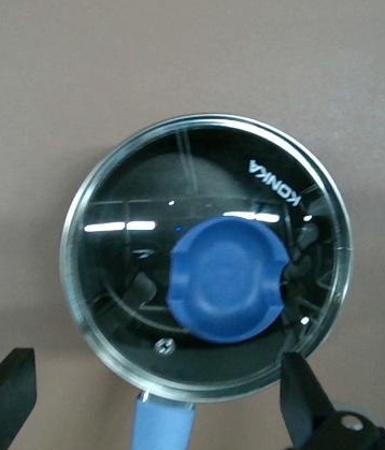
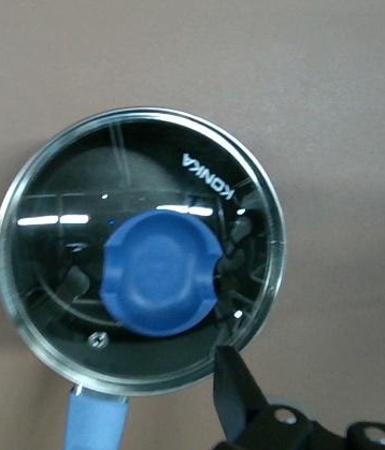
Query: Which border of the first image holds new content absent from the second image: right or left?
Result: Left
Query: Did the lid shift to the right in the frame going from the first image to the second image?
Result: No
